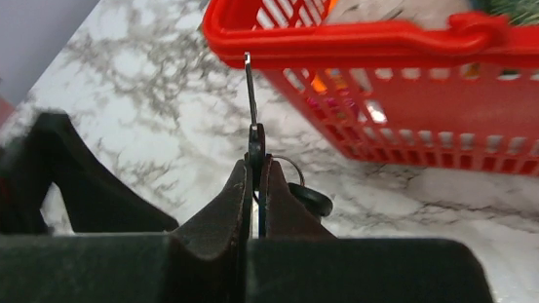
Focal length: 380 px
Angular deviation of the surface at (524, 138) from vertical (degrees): 8
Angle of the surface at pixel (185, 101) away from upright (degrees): 90
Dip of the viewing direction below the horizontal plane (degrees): 57
